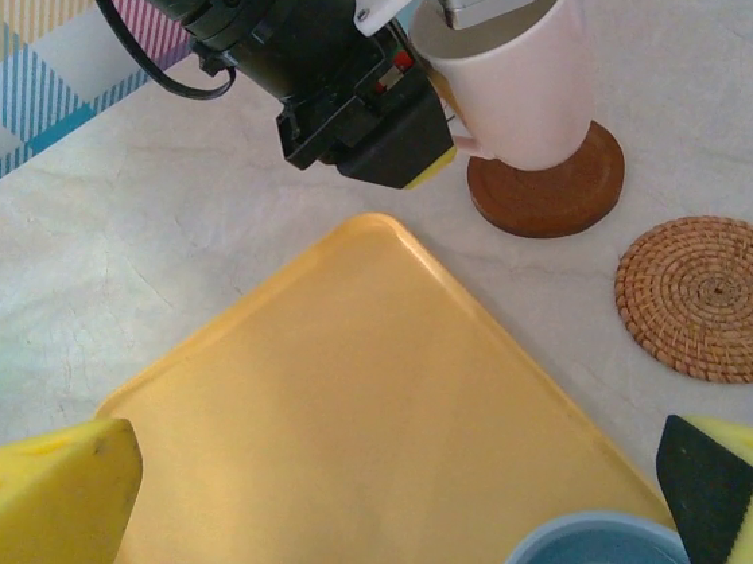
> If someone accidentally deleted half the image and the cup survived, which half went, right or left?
Left.
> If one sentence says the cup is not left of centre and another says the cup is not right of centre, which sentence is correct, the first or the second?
The first.
